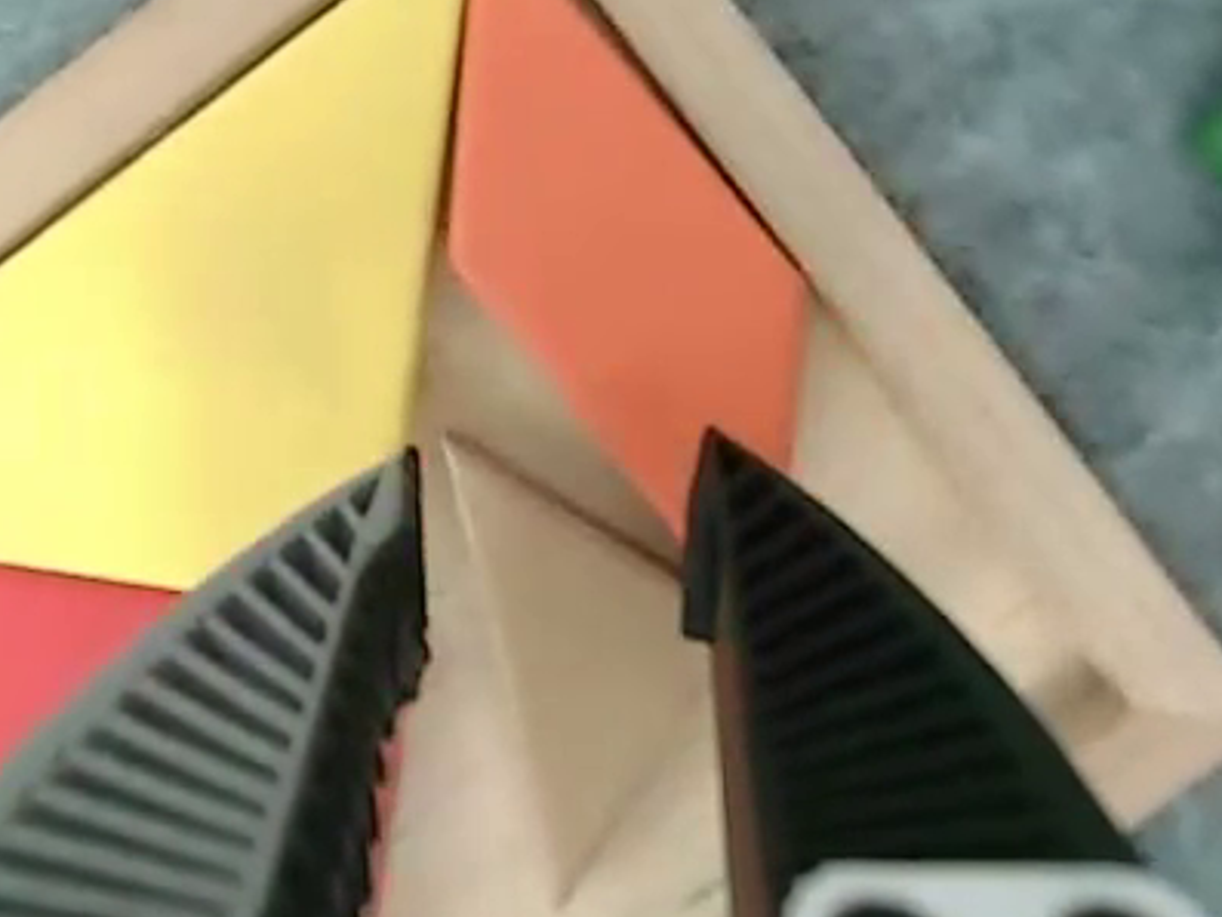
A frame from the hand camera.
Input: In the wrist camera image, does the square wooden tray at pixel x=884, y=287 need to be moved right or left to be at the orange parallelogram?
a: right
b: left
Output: b: left
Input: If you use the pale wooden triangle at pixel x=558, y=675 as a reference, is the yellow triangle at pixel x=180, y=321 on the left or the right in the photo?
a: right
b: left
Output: b: left
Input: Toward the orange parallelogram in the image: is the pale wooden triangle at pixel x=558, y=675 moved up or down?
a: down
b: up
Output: b: up
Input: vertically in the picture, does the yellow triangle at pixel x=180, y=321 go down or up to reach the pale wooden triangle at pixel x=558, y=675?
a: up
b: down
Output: b: down
